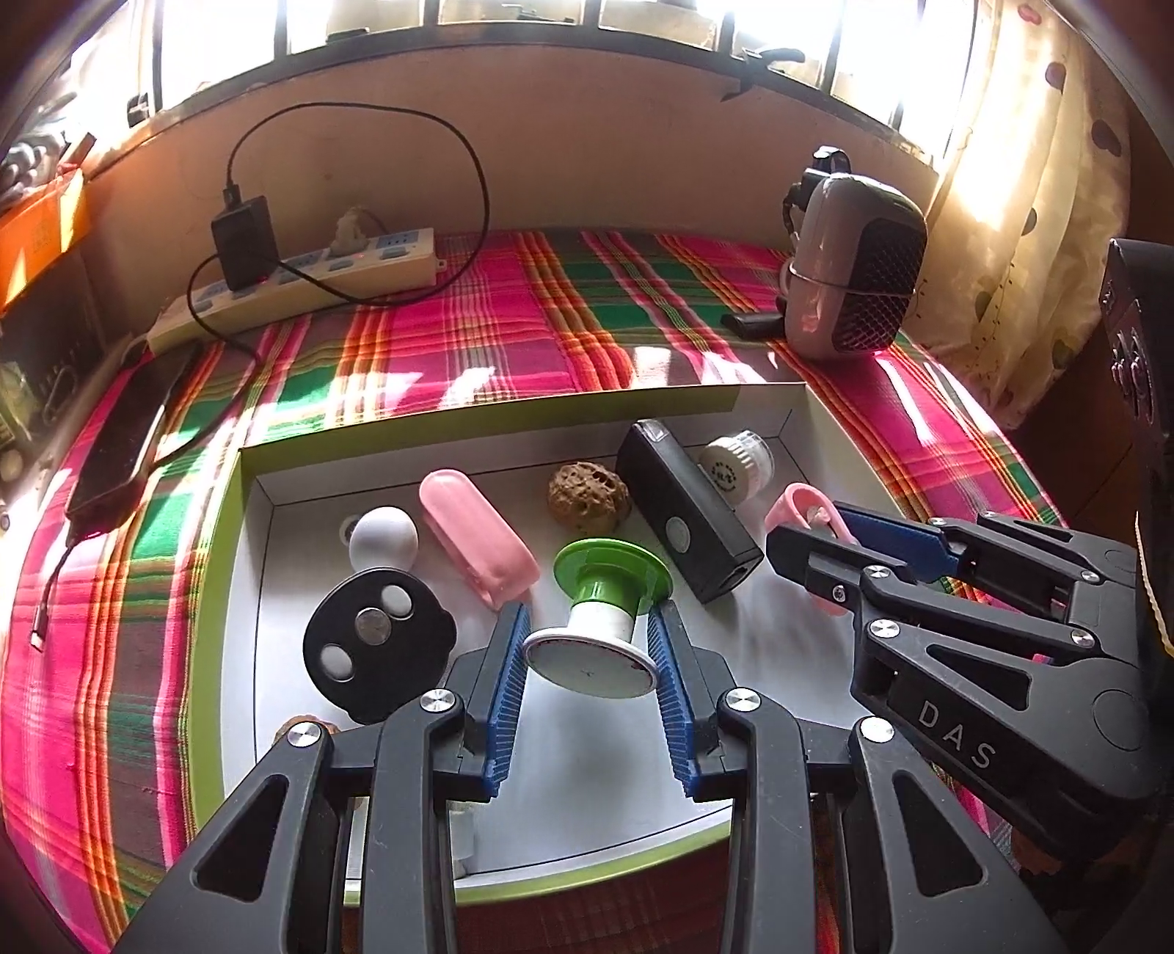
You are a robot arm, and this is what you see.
**Question:** From the camera, how far is the pink case at 478,541? Answer in centimeters.
**Answer:** The distance between the lens and the pink case at 478,541 is 13.3 cm.

**Question:** The walnut at 588,498 width? Answer in centimeters.
**Answer:** The real-world width of the walnut at 588,498 is close to 2.8 cm.

